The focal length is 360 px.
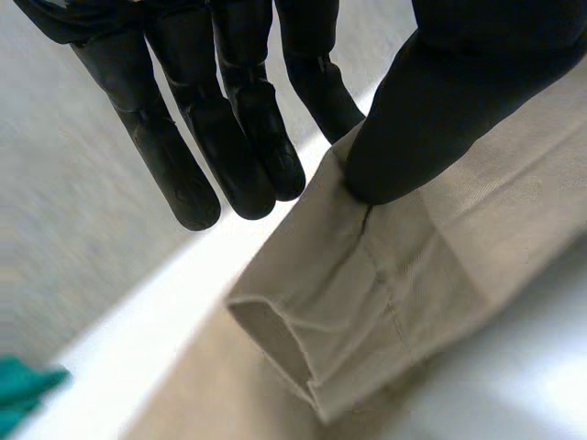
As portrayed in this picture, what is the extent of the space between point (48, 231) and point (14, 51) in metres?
0.274

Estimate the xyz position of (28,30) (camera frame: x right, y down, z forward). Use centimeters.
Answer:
(-40.4, -29.4, 54.4)

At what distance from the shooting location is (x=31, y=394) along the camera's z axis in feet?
1.587

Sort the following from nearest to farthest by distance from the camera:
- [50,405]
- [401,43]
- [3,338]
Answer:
1. [50,405]
2. [3,338]
3. [401,43]

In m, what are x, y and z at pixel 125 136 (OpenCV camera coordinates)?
(-0.291, -0.150, 0.617)

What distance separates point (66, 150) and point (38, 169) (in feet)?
0.160

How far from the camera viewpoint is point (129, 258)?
632 millimetres

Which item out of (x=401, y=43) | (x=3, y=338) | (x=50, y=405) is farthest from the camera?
(x=401, y=43)

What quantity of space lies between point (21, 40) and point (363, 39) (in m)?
0.673

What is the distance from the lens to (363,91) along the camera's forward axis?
0.859 metres

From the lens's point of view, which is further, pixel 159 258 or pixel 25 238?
pixel 159 258

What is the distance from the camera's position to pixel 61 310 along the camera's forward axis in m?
0.587

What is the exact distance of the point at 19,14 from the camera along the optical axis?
0.539 m

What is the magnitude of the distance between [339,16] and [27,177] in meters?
0.702

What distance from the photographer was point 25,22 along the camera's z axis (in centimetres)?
54.3

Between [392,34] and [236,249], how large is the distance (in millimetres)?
723

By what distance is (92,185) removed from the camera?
0.597 meters

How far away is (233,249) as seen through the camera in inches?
19.49

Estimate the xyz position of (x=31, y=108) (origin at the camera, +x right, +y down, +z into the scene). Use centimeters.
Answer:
(-40.6, -17.7, 55.1)

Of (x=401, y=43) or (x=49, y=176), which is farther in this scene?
(x=401, y=43)

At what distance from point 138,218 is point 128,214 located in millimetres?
18

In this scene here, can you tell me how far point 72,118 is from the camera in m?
0.578

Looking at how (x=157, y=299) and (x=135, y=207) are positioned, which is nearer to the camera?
(x=157, y=299)
